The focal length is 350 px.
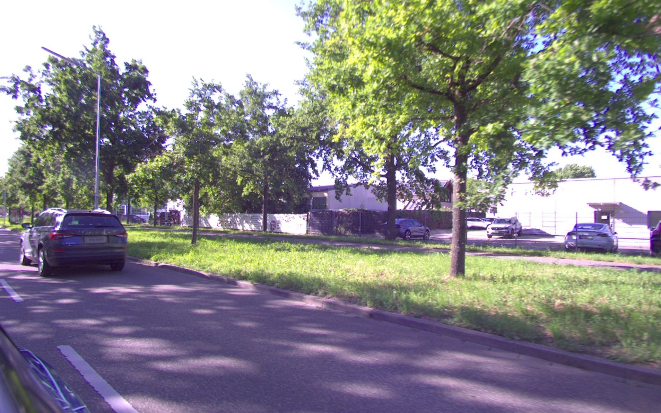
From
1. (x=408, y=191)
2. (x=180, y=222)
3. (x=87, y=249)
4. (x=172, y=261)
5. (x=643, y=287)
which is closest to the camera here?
(x=643, y=287)

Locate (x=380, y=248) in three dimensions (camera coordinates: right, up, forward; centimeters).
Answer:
(192, -158, 1321)

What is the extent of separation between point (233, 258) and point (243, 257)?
31 cm

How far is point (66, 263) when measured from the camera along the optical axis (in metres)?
7.01

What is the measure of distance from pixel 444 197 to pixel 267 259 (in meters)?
12.8

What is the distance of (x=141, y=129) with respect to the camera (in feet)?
78.5

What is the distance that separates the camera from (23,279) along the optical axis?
768 centimetres

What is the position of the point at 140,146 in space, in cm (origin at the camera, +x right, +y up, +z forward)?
(-1176, 358, 2118)

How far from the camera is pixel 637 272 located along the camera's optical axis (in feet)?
25.8

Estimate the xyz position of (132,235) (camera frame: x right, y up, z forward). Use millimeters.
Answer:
(-4471, -638, 7737)

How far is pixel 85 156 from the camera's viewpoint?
20342 mm

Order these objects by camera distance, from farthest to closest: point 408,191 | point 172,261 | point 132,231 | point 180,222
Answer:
point 180,222 → point 408,191 → point 172,261 → point 132,231

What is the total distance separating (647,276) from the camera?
7511 mm

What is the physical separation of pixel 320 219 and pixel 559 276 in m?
22.4

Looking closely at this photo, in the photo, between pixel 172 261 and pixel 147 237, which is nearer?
pixel 147 237

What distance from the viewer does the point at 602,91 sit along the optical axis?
416 cm

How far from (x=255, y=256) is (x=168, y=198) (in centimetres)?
3867

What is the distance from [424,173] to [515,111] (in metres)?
14.2

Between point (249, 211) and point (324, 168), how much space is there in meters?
20.9

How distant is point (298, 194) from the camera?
1189 inches

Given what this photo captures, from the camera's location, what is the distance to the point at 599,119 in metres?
3.99

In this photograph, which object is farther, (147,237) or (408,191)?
(408,191)

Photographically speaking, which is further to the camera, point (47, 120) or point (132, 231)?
point (47, 120)
